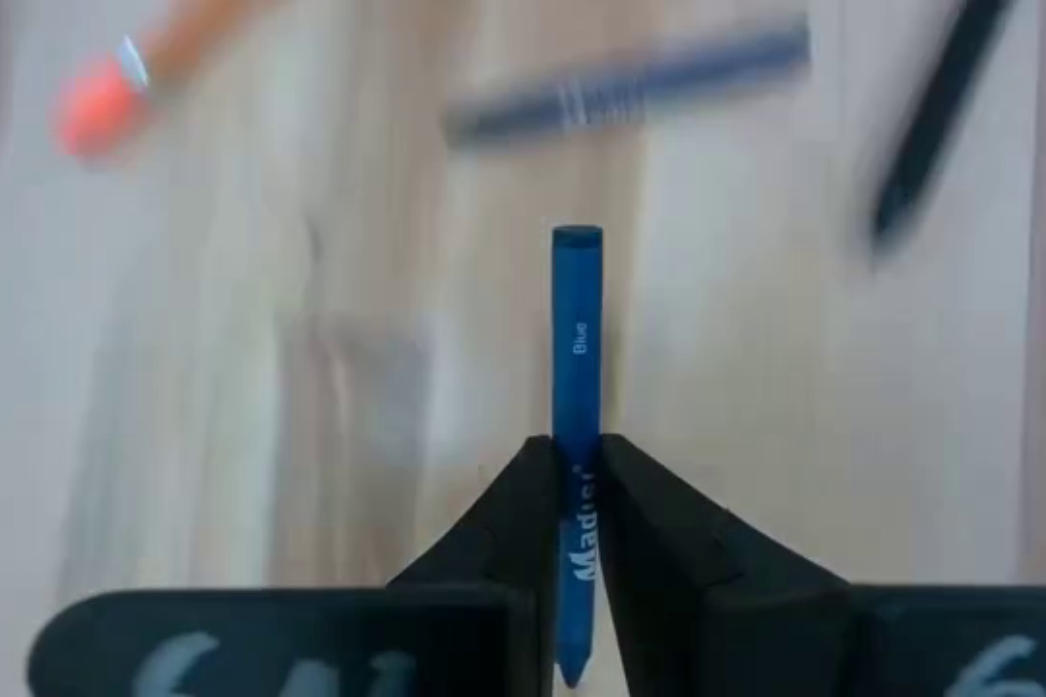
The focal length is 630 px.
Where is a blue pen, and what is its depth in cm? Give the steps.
Location: (607, 95)
Edge pixels: (446, 134), (808, 49)
Size in the image = sqrt((808 - 446)**2 + (134 - 49)**2) = 372 px
True size ~ 8.9 cm
Depth = focal length * true size / size in the image = 630 * 8.9 / 372 = 15.1 cm
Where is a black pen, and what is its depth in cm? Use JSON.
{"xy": [971, 35], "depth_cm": 14.4}
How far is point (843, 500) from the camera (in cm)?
13.4
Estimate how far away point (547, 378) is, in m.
0.144
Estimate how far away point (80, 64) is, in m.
0.168
